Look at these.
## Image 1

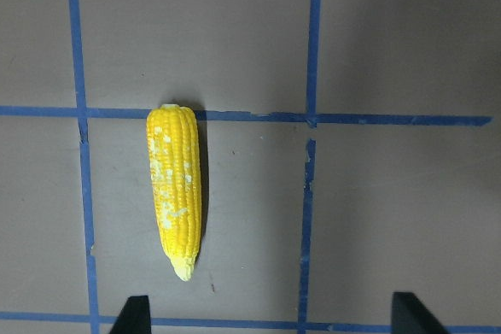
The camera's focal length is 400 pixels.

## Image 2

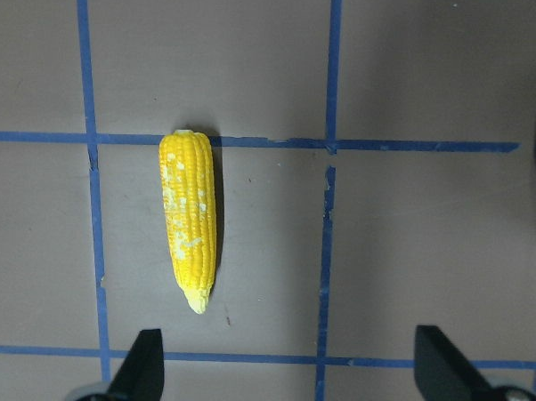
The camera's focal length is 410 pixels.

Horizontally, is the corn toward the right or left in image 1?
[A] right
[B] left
B
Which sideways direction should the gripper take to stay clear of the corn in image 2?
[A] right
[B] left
A
